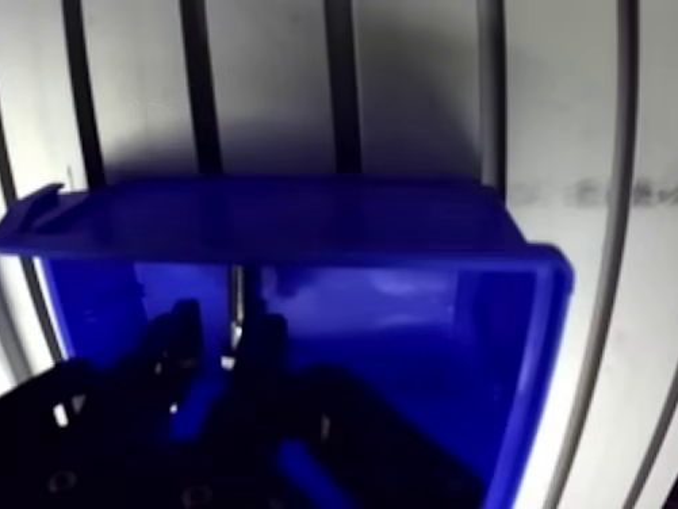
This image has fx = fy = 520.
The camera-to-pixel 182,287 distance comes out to 19.9 centimetres.
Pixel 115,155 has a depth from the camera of 18.2 centimetres.
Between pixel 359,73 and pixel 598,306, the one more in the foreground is pixel 359,73.
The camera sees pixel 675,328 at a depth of 18.6 centimetres.
